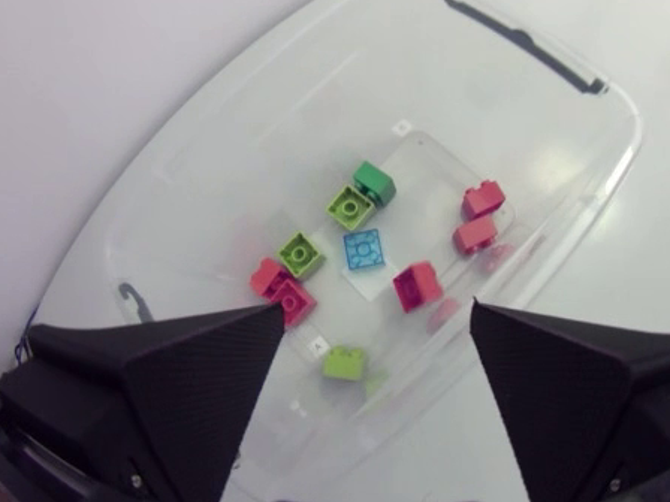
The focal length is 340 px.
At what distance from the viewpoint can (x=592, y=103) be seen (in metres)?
0.278

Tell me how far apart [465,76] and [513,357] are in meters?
0.348

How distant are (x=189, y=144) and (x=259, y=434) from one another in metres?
0.362

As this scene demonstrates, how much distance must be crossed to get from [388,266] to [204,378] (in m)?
0.254

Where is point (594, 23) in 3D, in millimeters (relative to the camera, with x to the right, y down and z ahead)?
(356, -317, 287)

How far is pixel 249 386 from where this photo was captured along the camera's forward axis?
0.296ft

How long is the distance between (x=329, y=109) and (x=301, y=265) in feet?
0.585

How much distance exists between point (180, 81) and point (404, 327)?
0.428 m

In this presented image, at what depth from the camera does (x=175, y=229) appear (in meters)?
0.388

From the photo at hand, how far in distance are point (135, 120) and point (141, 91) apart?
0.148ft

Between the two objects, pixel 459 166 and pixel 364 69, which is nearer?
pixel 459 166

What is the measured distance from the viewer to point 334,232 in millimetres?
331

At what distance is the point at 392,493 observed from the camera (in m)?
0.269

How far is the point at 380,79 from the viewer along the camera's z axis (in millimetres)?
350

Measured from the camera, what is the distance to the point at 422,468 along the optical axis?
0.877 ft

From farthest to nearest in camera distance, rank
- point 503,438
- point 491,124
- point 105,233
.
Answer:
point 105,233 → point 491,124 → point 503,438

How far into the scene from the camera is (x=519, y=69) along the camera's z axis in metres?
0.308

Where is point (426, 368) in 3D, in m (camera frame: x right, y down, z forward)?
(0.080, 0.107, 0.285)

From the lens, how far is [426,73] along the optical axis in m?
0.337

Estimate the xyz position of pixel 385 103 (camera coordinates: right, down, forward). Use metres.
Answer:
(0.052, -0.161, 0.343)

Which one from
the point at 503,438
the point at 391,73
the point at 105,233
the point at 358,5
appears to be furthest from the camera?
the point at 105,233

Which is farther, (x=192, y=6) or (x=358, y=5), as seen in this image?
(x=358, y=5)

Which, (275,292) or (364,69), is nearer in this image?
(275,292)
